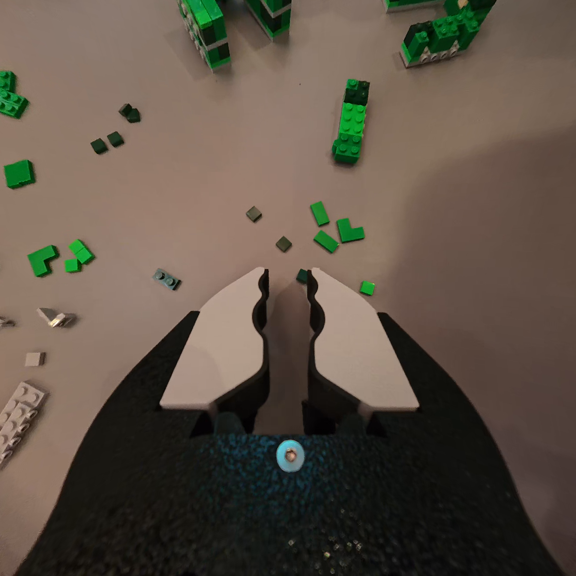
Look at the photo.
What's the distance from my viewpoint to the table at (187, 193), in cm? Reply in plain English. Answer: The camera is separated from the table at (187, 193) by 16.8 cm.
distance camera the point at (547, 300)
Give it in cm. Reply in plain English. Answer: From the viewpoint of this photo, the point at (547, 300) is 16.2 cm away.
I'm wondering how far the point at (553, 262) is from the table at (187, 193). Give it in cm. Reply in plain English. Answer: The estimated distance from the point at (553, 262) to the table at (187, 193) is 25.7 cm.
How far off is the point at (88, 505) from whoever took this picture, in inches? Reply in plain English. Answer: From the lens, the point at (88, 505) is about 1.8 in away.
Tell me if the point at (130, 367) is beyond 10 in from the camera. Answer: Nope
